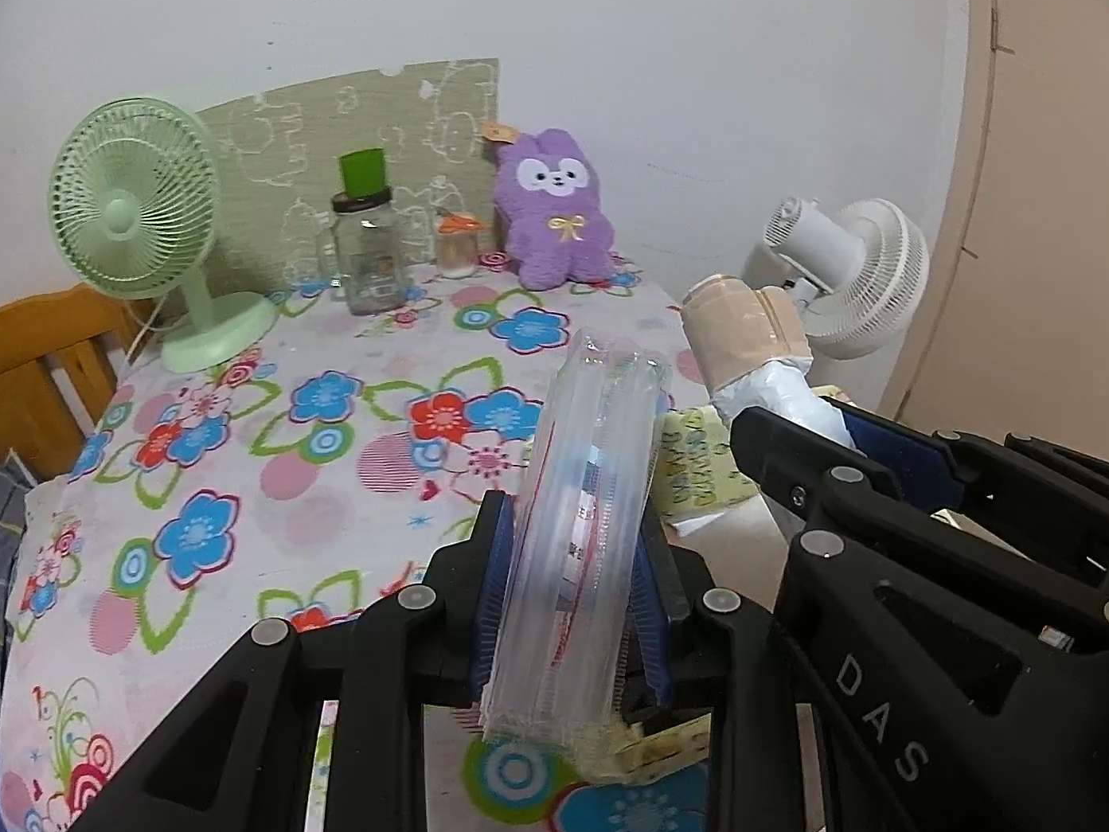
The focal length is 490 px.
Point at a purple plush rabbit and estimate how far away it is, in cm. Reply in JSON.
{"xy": [559, 213], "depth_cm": 56.5}
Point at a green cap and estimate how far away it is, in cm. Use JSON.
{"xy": [363, 174], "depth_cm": 46.2}
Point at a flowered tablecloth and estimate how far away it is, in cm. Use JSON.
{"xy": [256, 460], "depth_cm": 34.9}
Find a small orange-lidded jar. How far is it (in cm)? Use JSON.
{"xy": [457, 245], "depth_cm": 59.2}
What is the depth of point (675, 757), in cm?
11.5
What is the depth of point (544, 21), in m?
0.527
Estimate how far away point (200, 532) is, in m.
0.283
